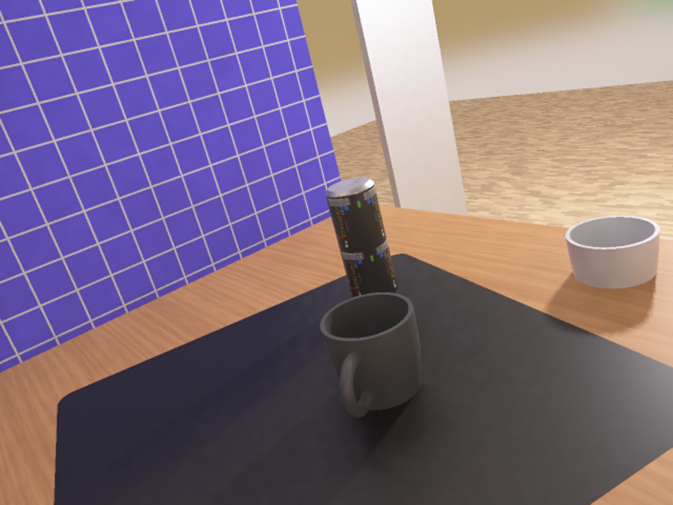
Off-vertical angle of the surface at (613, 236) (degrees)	5
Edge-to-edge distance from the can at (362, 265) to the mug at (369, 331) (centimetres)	11
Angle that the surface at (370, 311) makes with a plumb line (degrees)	1
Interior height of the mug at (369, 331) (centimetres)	7
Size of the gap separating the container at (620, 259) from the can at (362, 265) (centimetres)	18
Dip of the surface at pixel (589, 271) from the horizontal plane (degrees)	84
